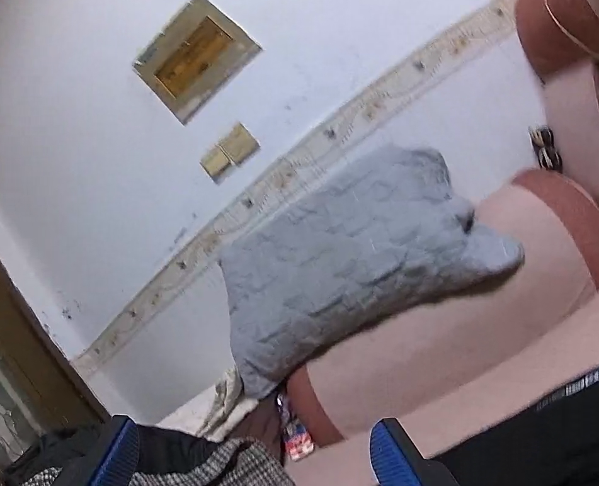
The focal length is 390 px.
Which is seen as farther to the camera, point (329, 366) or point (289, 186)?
point (289, 186)

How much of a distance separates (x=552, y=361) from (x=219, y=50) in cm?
109.7

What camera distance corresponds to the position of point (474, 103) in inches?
34.14

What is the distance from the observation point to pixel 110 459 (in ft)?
0.255

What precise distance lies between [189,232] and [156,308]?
0.987 ft

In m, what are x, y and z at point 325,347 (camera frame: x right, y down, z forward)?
(0.058, 0.224, 0.817)

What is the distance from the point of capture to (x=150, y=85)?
42.91 inches

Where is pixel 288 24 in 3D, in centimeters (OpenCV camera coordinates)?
(-1.2, -61.4, 95.6)

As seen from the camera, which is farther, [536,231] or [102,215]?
[102,215]

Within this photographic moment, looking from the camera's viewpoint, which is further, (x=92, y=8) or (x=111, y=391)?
(x=111, y=391)

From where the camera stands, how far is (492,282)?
652 mm

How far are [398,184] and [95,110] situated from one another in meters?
1.022

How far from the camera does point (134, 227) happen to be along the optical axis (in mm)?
1194

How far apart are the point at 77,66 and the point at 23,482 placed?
131.7cm

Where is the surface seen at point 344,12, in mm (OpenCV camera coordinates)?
(138, -630, 911)

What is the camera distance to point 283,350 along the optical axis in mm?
814

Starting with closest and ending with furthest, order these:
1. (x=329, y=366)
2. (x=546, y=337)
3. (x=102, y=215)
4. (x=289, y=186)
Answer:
(x=546, y=337) < (x=329, y=366) < (x=289, y=186) < (x=102, y=215)

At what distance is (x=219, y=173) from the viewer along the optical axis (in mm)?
1087

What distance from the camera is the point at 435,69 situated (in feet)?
2.886

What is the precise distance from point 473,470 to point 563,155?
2.378ft

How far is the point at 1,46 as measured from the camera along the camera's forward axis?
3.892 ft

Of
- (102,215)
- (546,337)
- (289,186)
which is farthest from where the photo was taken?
(102,215)

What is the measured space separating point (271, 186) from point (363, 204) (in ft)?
1.064
